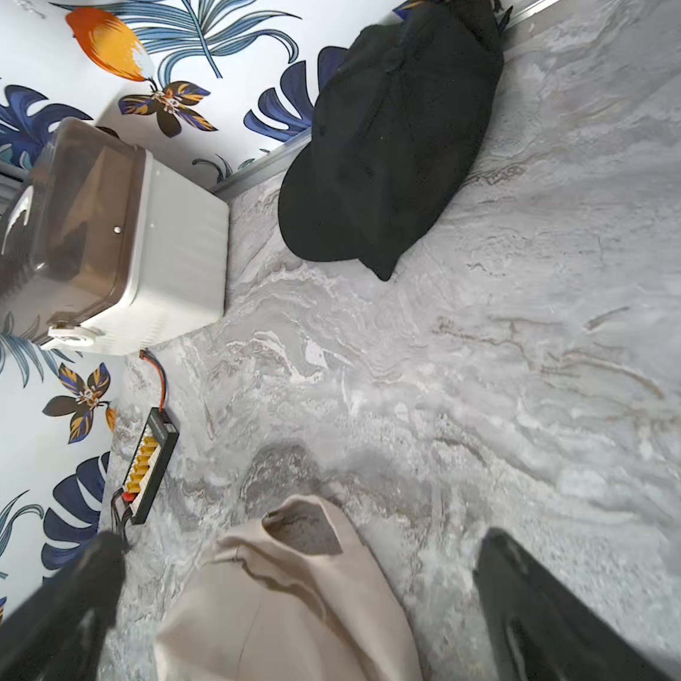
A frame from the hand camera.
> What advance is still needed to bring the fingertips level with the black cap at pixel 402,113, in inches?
Roughly 10.1 inches.
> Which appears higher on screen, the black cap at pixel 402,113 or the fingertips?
The black cap at pixel 402,113.
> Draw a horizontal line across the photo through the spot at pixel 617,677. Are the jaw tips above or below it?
Above.
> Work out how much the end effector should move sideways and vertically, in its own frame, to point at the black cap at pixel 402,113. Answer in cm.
Right by 6.8 centimetres and up by 8.8 centimetres.
